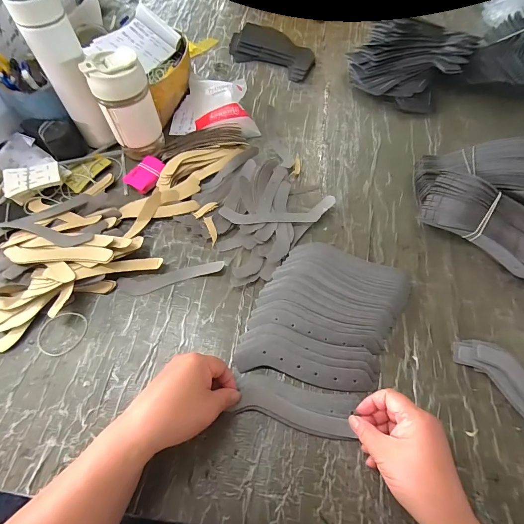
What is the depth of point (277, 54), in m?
0.699
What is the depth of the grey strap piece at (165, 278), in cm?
45.3
